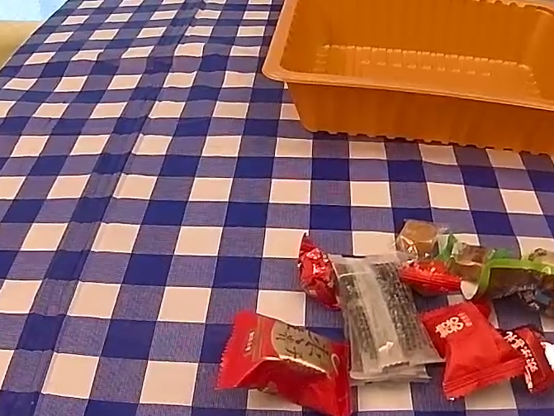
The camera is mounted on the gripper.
The answer for where the red snack packet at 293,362 is vertically in the image relative to the orange tray at 380,60 is down.
The red snack packet, as compared with the orange tray at 380,60, is found further to the left in the image.
Pushing the red snack packet to the orange tray at 380,60 moves it, in depth from the camera, farther
